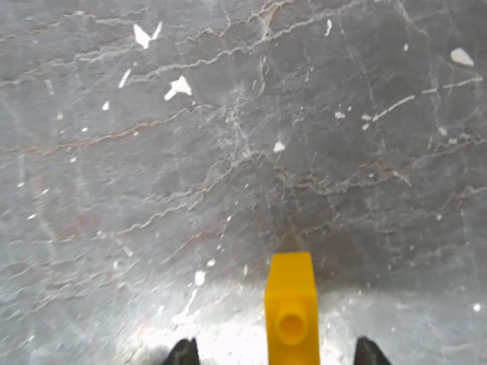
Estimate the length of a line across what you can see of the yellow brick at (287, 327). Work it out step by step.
Actual size ≈ 1.5 cm
Opposite edges: (266, 329), (317, 326)
Apparent size = √((317 − 266)² + (329 − 326)²) = 51 px
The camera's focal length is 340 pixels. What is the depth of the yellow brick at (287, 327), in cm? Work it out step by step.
Depth = focal length × actual size ÷ apparent size = 340 × 1.5 ÷ 51 = 10.0 cm
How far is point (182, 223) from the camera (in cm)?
13.9
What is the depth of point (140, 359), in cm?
14.1
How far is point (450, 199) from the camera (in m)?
0.133
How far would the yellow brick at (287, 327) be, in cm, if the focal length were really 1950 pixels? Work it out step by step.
Depth = focal length × actual size ÷ apparent size = 1950 × 1.5 ÷ 51 = 57.4 cm
